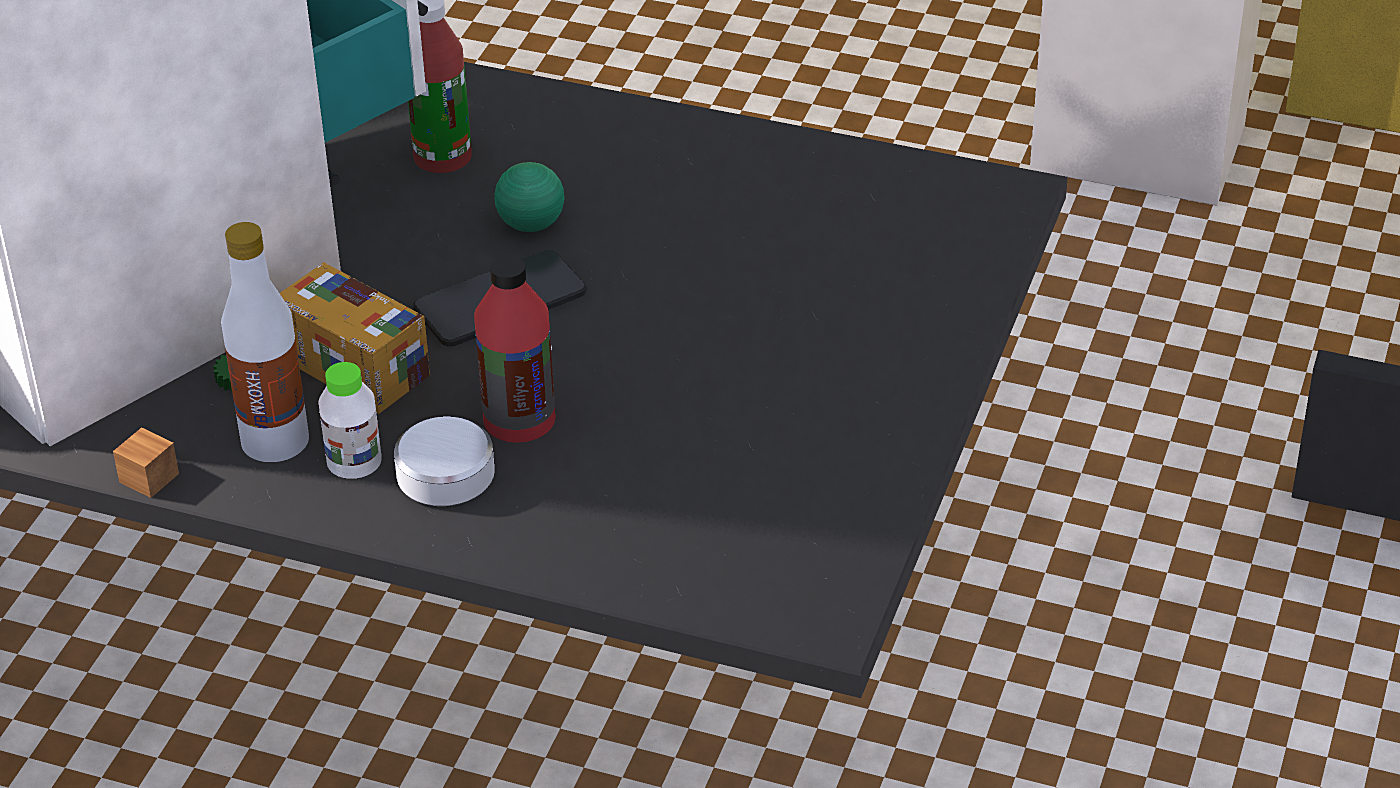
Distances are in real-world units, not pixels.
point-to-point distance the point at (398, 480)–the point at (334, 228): 0.29 metres
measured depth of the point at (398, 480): 2.45 metres
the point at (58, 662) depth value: 3.34 metres
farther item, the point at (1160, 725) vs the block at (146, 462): the point at (1160, 725)
